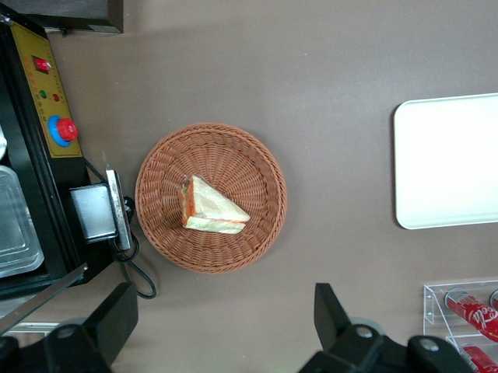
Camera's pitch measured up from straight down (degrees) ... 7 deg
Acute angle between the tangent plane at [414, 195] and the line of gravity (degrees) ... 90 deg
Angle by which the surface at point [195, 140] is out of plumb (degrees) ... 34 deg
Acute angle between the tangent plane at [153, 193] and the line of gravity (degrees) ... 33 deg
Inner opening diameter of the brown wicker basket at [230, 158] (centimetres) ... 27.2 centimeters
